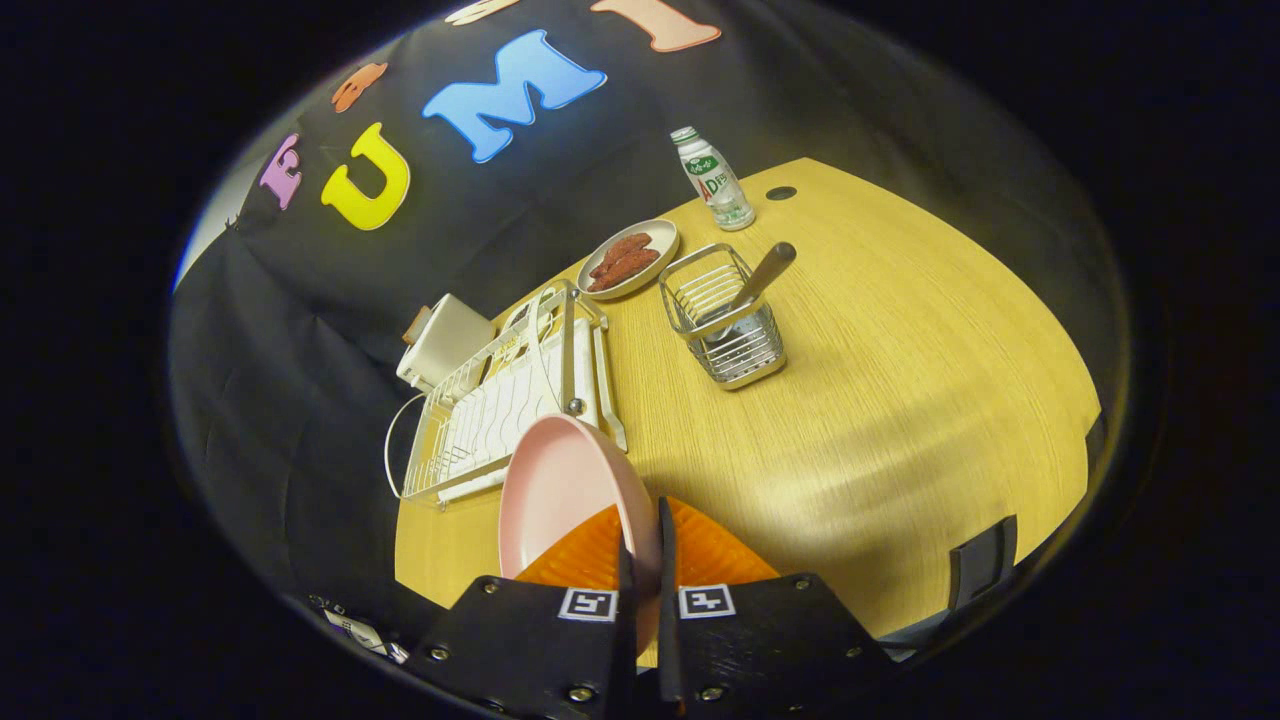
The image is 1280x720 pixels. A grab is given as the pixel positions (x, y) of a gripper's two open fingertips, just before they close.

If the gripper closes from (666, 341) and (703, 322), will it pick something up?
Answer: Yes

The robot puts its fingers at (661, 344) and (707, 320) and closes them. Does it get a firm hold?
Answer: Yes

